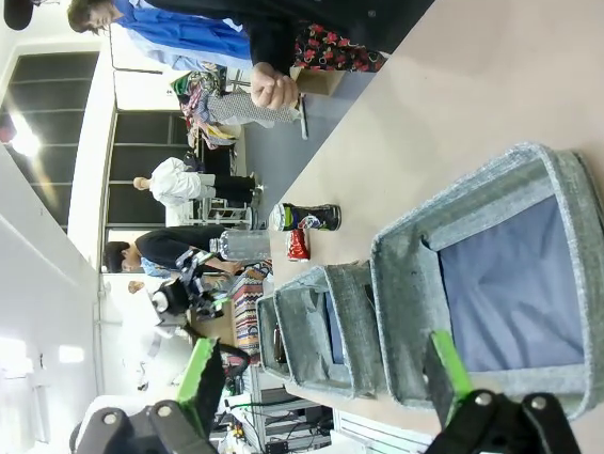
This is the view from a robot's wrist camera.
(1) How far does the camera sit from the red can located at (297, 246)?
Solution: about 0.93 metres
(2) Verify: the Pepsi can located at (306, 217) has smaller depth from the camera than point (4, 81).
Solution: yep
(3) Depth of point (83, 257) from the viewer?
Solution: about 4.92 metres
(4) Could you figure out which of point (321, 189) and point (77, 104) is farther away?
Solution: point (77, 104)
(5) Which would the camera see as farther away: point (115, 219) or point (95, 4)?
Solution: point (115, 219)
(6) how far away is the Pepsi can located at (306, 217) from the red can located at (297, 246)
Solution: about 0.17 metres
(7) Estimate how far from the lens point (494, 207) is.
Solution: about 0.38 metres
